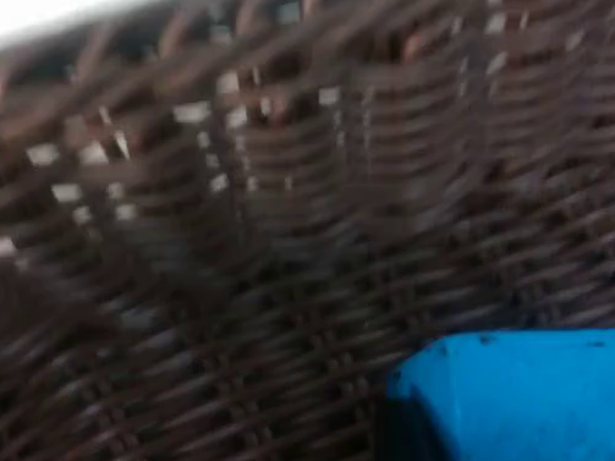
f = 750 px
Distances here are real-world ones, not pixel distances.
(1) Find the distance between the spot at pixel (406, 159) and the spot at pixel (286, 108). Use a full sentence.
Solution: From the spot at pixel (406, 159) to the spot at pixel (286, 108) it is 0.035 m.
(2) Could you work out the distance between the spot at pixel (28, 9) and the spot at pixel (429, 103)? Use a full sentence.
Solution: As the crow flies, the spot at pixel (28, 9) to the spot at pixel (429, 103) is 0.109 m.
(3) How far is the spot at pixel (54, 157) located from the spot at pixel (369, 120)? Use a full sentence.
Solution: Going straight from the spot at pixel (54, 157) to the spot at pixel (369, 120) covers 0.054 m.
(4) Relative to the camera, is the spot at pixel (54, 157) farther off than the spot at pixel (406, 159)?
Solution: no
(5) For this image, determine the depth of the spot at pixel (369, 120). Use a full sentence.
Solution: In this image, the depth of the spot at pixel (369, 120) is roughly 0.133 m.
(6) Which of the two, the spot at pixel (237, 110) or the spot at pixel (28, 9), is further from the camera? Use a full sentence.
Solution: Between the spot at pixel (237, 110) and the spot at pixel (28, 9), the greater distance from the camera belongs to the spot at pixel (28, 9).
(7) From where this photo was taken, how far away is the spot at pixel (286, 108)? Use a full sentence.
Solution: From the viewpoint of this photo, the spot at pixel (286, 108) is 0.122 m away.
